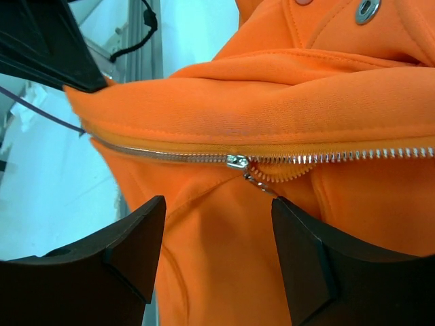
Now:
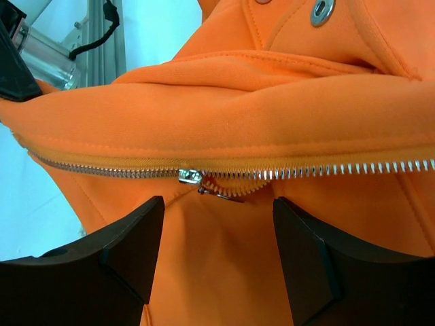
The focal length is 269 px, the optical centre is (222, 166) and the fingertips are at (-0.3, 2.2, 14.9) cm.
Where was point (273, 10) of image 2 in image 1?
[314, 10]
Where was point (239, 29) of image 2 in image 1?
[279, 30]
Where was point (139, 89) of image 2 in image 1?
[193, 82]
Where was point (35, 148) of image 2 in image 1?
[99, 133]
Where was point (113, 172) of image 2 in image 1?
[167, 156]
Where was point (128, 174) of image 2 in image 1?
[180, 158]
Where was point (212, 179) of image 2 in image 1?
[256, 165]
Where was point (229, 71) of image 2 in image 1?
[276, 67]
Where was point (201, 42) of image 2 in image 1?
[242, 43]
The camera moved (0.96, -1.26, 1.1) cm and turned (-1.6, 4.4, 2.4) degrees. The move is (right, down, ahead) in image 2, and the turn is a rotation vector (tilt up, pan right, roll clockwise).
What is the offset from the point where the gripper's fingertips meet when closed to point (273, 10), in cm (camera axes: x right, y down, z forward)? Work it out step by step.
In image 1: (314, 10)
Lens distortion: small, but the point shifts too little to triangulate reliably
Depth by eye ≈ 17.6 cm
Right of the camera ≈ 3.4 cm
Down from the camera ≈ -10.4 cm
Offset = (right, down, depth) − fingertips = (3.4, -10.4, 17.6) − (-0.3, 2.2, 14.9) = (3.7, -12.6, 2.7) cm
Between the fingers? no
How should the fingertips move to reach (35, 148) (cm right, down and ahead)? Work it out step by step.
In image 1: (99, 133)
Lens distortion: too large to triangulate
Depth by eye ≈ 13.8 cm
Right of the camera = (x − centre x) × depth ÷ focal length = (35 − 222) × 13.8 ÷ 269 = -9.6 cm
Down from the camera = (y − centre y) × depth ÷ focal length = (148 − 166) × 13.8 ÷ 269 = -0.9 cm
Offset = (right, down, depth) − fingertips = (-9.6, -0.9, 13.8) − (-0.3, 2.2, 14.9) = (-9.3, -3.1, -1.1) cm
Between the fingers? no
